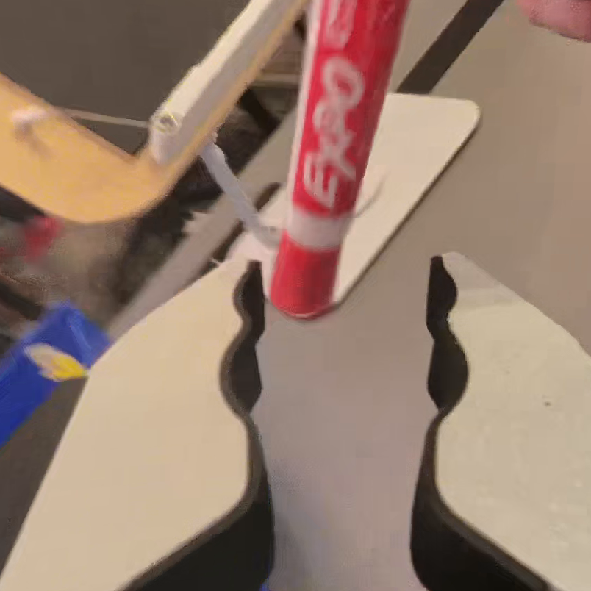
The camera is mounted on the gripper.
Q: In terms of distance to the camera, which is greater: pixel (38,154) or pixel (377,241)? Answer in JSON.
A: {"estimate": "pixel (377,241)"}
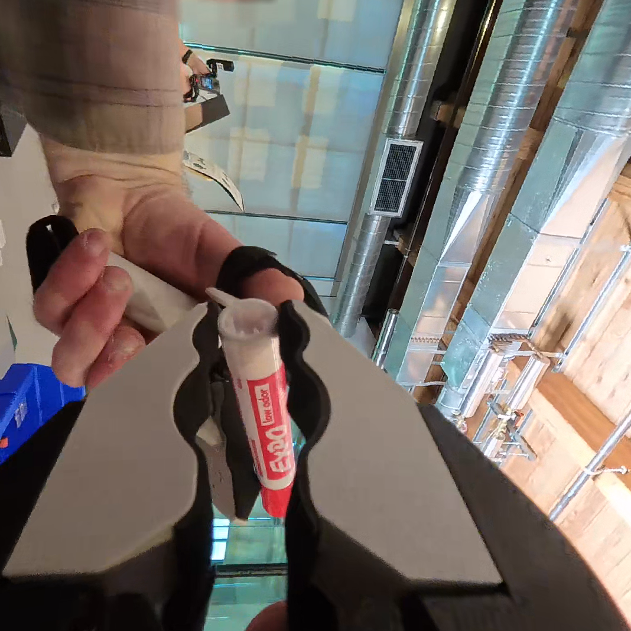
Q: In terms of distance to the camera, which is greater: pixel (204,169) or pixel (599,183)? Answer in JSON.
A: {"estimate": "pixel (599,183)"}
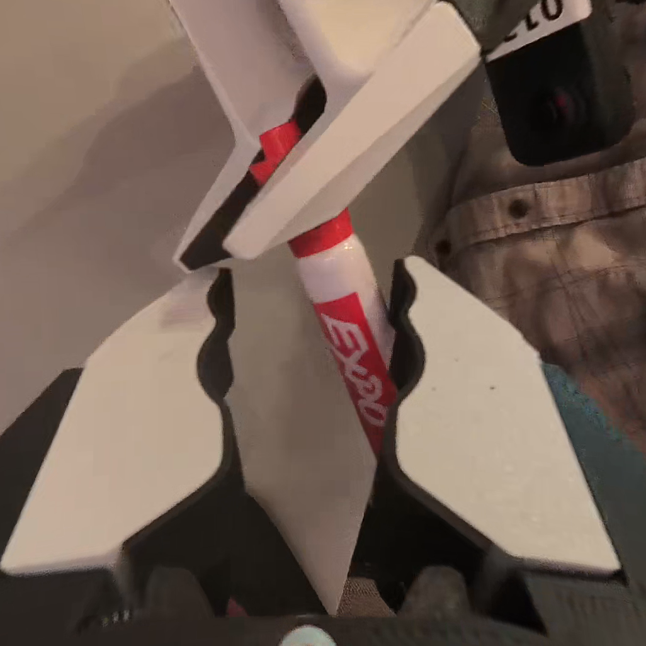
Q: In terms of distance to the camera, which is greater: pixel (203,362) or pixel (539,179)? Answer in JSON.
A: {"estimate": "pixel (539,179)"}
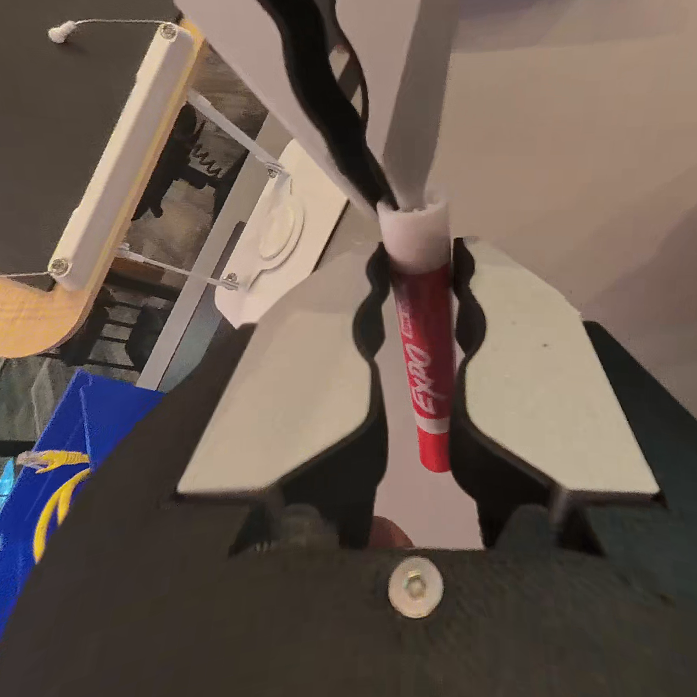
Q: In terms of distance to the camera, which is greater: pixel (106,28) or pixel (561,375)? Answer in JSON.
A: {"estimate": "pixel (106,28)"}
